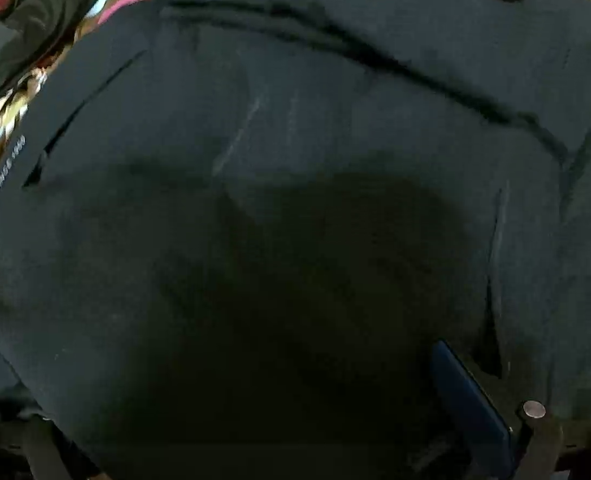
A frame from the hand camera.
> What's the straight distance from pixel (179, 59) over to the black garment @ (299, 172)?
It comes to 13.2 cm.
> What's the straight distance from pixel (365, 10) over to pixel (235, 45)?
It comes to 10.0 cm.
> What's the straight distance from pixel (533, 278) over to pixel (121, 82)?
It comes to 29.2 cm.
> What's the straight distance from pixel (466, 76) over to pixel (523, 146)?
It comes to 6.0 cm.
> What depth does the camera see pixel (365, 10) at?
That's 18.7 cm.
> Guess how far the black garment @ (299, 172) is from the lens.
18.7 cm from the camera.
